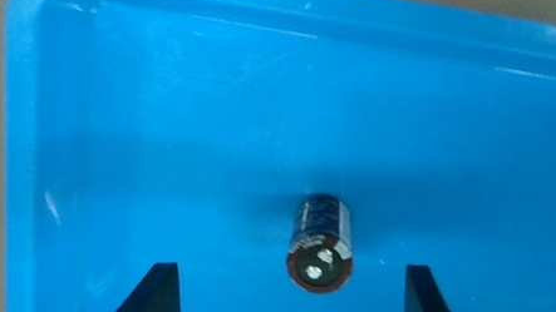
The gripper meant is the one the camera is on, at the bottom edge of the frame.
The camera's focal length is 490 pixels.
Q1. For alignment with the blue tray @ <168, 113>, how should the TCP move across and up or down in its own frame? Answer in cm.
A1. Go 6.8 cm left and 5.7 cm up.

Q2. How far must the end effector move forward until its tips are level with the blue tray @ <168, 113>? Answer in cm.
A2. It's 8.8 cm.

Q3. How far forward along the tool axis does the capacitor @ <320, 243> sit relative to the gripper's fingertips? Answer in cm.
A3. Approximately 4.8 cm.

